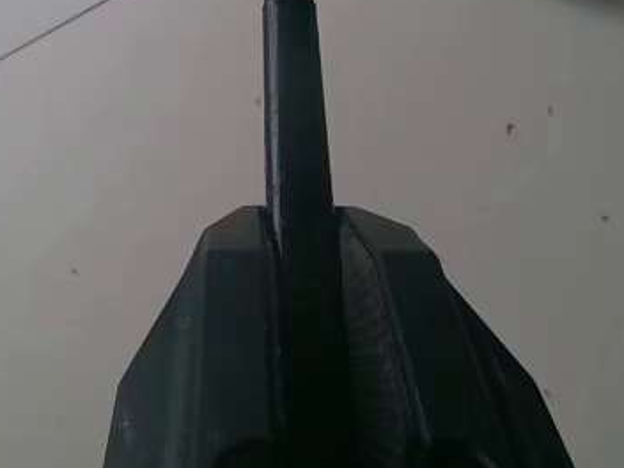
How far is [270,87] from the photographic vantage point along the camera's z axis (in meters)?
0.105

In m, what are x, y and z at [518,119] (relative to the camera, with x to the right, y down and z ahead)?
(0.074, -0.042, 0.260)

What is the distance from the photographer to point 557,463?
65mm

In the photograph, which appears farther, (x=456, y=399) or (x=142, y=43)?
(x=142, y=43)

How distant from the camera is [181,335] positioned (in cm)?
7.1

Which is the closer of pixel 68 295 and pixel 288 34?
pixel 288 34

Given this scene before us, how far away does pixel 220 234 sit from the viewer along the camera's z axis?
0.085 metres

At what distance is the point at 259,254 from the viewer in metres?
0.080

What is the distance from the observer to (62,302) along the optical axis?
192 mm

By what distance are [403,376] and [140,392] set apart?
0.025m

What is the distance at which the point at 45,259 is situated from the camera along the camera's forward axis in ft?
0.660

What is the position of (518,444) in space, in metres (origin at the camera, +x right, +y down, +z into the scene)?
(0.018, 0.018, 0.065)

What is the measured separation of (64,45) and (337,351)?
229 mm

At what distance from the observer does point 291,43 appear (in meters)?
0.108

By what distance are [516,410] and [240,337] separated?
26mm

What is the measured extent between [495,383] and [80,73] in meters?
0.227

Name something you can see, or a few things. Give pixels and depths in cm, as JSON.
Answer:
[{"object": "marker", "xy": [291, 140], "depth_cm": 9.8}]

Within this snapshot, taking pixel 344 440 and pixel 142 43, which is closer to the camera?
pixel 344 440
